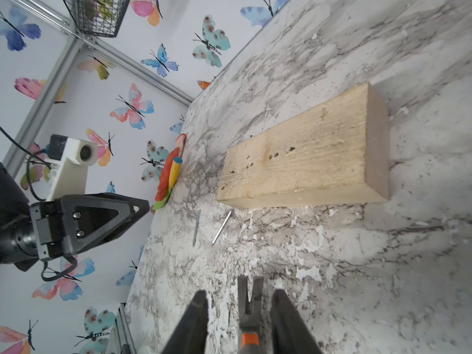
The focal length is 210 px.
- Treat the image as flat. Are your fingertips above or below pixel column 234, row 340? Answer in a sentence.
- In the image, the fingertips are above pixel column 234, row 340.
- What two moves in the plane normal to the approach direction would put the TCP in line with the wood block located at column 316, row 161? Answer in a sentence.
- 6.8 centimetres right and 2.5 centimetres up should do it.
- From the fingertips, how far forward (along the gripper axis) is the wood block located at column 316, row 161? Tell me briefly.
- About 10.3 centimetres.
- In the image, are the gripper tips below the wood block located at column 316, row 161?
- Yes.
